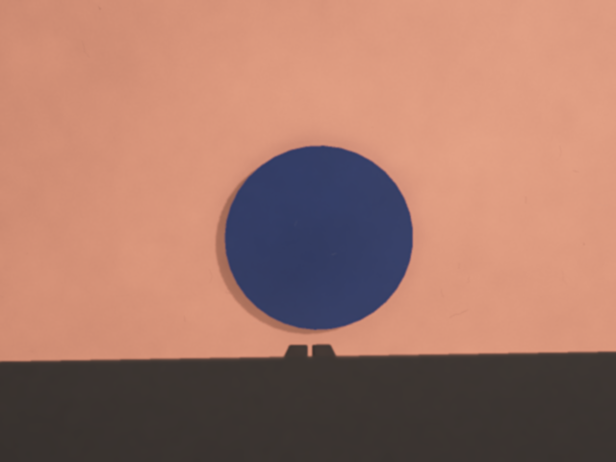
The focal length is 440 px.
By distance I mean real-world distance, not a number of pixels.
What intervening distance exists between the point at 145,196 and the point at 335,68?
0.344 feet

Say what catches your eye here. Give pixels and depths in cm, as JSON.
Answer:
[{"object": "coaster", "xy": [319, 237], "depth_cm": 20.6}]

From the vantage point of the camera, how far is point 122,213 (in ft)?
0.68

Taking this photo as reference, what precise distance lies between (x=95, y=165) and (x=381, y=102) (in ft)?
0.44

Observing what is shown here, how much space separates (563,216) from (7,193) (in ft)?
0.86

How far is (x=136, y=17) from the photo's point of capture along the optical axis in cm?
19.0

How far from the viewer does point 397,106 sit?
0.20m

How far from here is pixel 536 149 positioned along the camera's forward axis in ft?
0.67

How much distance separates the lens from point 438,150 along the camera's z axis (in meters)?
0.20

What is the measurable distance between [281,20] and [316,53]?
0.066ft

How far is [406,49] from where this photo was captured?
0.19m

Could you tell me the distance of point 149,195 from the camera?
8.08 inches

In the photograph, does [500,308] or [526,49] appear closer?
[526,49]

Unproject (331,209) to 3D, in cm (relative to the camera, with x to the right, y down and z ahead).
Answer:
(1.1, -1.0, 20.3)

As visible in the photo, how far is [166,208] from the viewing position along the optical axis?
206 mm

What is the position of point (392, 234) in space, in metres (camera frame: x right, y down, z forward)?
(0.039, 0.002, 0.206)
